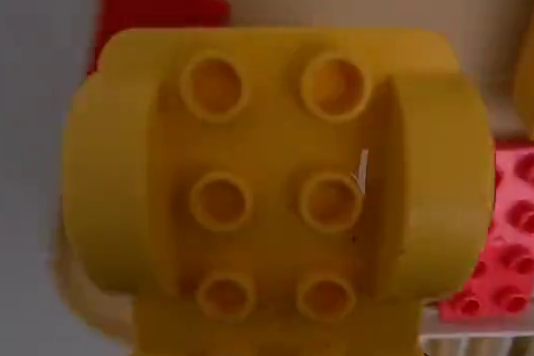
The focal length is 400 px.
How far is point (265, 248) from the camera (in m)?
0.063
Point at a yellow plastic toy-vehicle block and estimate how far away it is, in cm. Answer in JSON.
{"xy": [279, 280], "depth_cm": 6.5}
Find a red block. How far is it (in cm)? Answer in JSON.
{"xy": [195, 11], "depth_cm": 9.6}
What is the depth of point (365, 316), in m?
0.068
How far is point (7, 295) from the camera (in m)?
0.163
